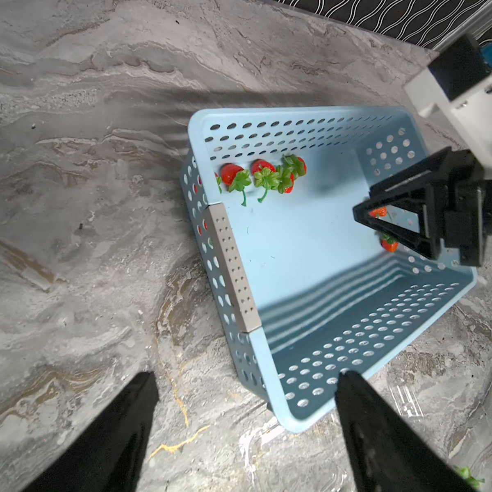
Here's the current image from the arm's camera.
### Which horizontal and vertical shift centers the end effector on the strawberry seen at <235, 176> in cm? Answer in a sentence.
You'd go 1.5 cm to the left and 1.1 cm up.

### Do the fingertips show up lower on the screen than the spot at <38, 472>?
No.

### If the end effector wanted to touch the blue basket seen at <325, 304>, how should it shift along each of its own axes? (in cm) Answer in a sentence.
The TCP reaches the blue basket seen at <325, 304> after a tool-frame translation of 8.5 cm to the right, 11.9 cm down and 18.1 cm forward.

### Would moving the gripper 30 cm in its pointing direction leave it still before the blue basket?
No.

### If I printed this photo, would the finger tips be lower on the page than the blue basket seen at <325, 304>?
Yes.

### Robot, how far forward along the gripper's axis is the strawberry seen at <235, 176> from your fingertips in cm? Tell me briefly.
20.9 cm ahead.

